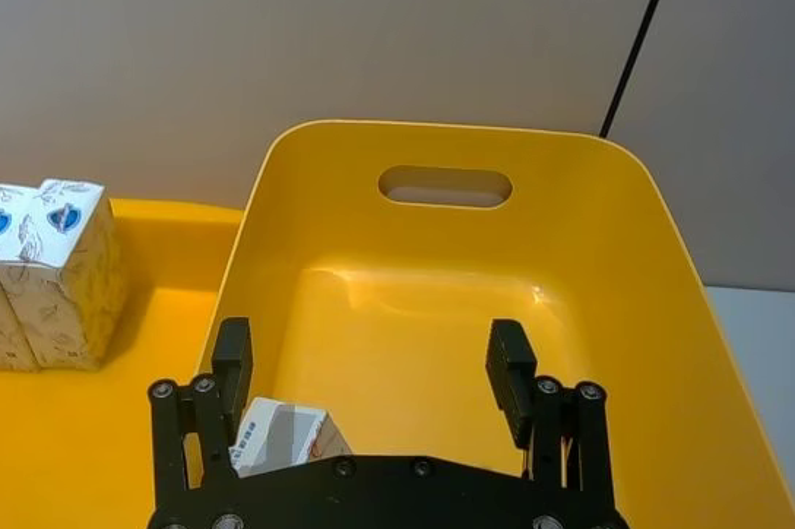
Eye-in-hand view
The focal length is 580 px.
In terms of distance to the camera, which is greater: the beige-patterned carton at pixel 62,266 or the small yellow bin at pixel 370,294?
small yellow bin

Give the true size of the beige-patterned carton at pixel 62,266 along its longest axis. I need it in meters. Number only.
0.108

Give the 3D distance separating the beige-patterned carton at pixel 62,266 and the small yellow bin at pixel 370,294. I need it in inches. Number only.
7.6

